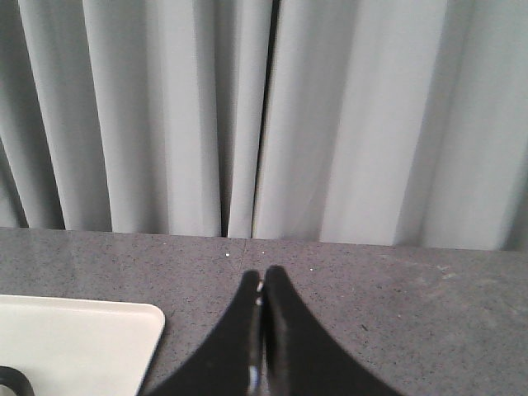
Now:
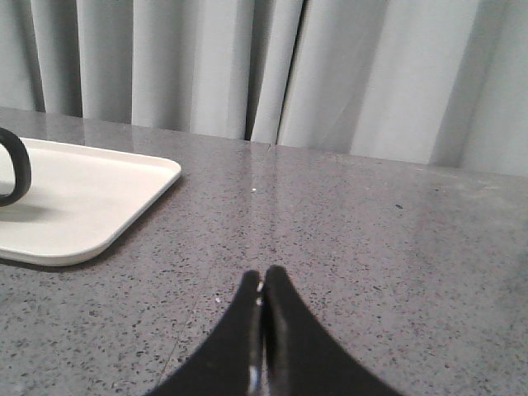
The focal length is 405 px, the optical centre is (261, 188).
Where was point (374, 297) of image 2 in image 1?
out of view
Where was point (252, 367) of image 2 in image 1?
on the gripper
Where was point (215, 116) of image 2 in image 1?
[191, 219]
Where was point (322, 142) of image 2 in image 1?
[294, 229]
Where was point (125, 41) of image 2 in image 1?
[97, 156]
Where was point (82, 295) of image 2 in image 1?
out of view
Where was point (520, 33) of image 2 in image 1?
[466, 126]
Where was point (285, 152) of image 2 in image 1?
[260, 251]
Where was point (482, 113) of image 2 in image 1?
[437, 193]
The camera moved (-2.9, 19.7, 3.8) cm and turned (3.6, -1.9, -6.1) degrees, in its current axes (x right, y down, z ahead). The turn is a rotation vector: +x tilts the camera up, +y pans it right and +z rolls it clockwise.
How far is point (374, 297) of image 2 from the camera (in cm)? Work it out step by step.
In image 1: out of view, so can't triangulate
Estimated depth ≈ 29.1 cm
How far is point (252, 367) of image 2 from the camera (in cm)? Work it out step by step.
In image 1: it moves with the camera, so can't triangulate
Estimated depth ≈ 6.8 cm
